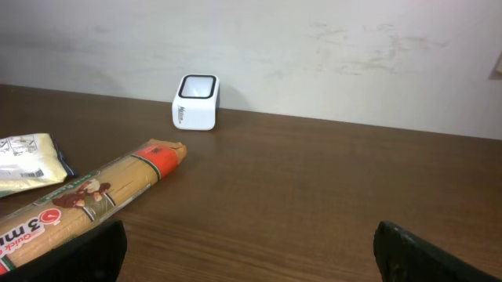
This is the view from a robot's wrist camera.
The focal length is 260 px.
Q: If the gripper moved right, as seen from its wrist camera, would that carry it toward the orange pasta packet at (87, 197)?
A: no
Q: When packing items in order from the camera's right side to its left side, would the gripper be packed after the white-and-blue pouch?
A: no
